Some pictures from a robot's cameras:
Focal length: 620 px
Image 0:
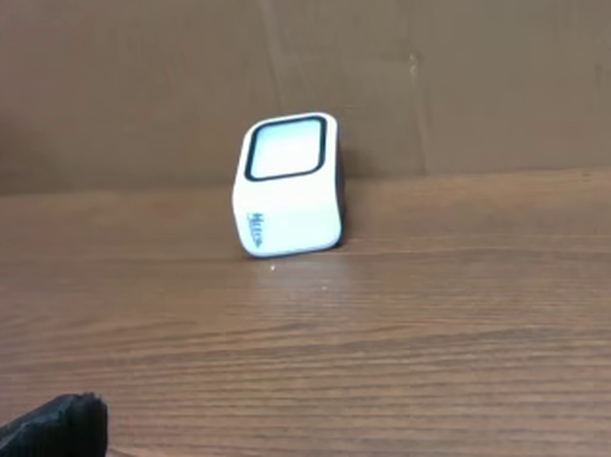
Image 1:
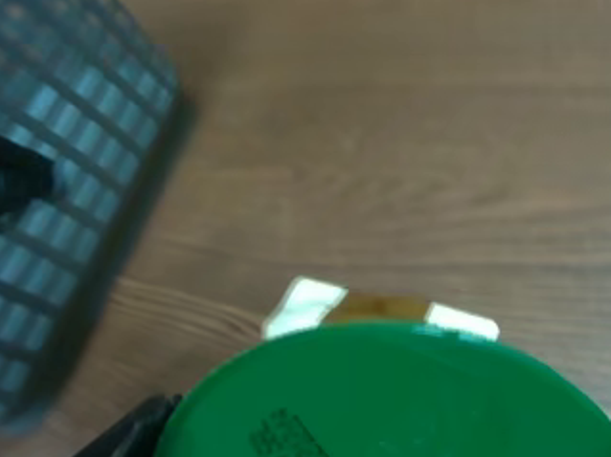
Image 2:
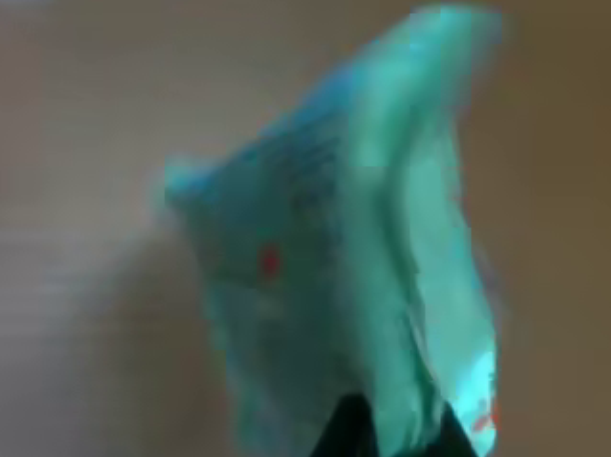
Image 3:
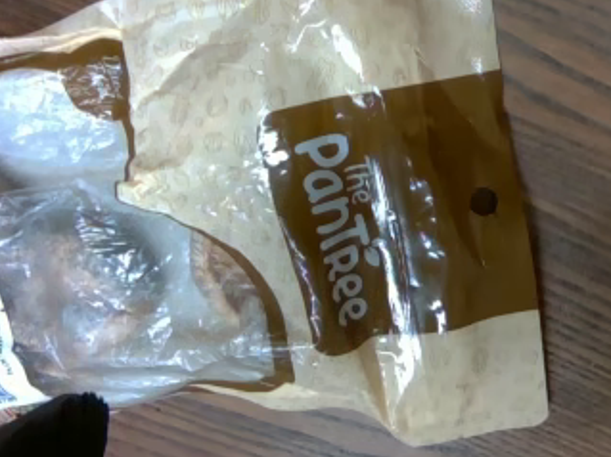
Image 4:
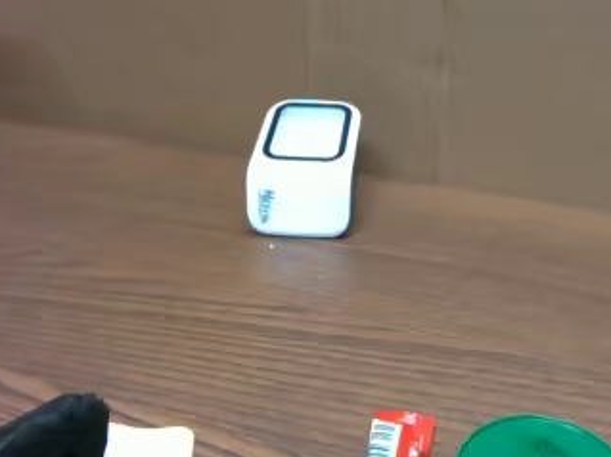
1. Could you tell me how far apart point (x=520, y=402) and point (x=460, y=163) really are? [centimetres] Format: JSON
{"result_cm": 32.1}
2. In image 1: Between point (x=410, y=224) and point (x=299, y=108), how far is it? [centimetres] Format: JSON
{"result_cm": 17.4}
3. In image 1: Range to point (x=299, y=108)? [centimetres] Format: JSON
{"result_cm": 55.2}
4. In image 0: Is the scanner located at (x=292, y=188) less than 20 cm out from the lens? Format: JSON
{"result": false}
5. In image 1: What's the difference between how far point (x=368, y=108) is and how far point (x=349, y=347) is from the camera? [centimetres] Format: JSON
{"result_cm": 41.5}
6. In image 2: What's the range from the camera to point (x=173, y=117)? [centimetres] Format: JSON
{"result_cm": 33.0}
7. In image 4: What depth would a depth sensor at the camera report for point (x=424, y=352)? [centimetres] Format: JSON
{"result_cm": 40.1}
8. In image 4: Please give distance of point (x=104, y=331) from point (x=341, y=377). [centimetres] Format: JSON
{"result_cm": 16.8}
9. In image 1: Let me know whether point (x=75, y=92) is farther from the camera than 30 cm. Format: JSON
{"result": true}
